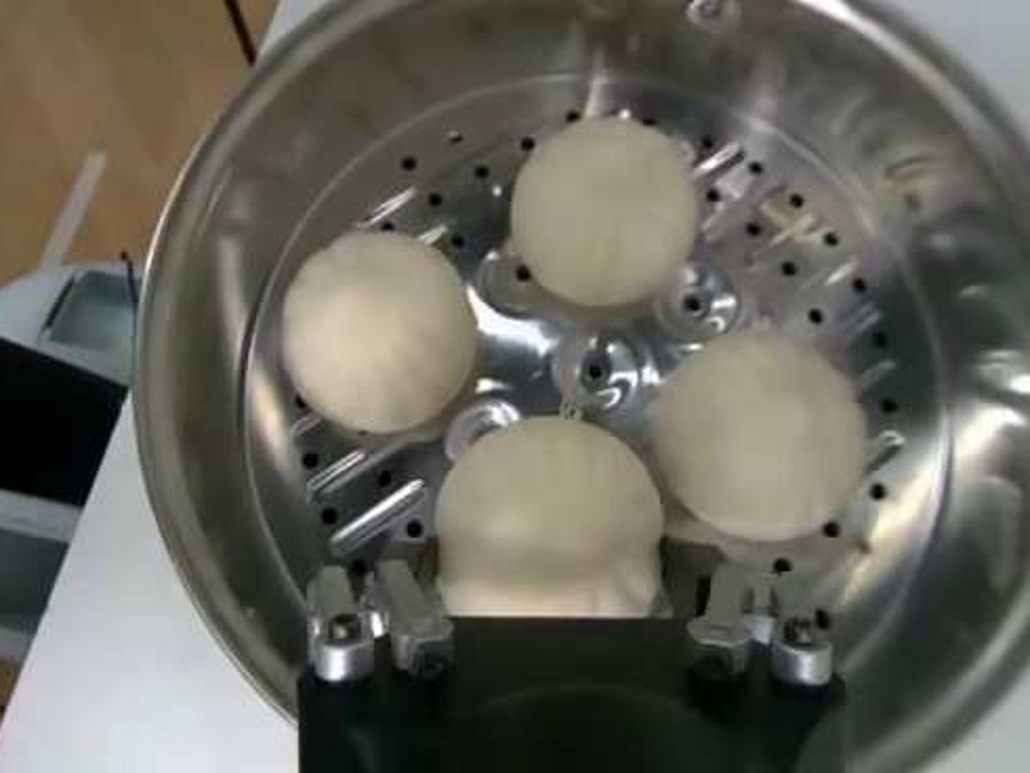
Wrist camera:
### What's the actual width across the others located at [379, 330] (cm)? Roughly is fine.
7 centimetres

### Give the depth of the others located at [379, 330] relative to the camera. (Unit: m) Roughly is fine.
0.24 metres

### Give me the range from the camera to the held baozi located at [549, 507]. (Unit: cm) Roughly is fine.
23 centimetres

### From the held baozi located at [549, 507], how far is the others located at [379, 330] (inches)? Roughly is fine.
3 inches

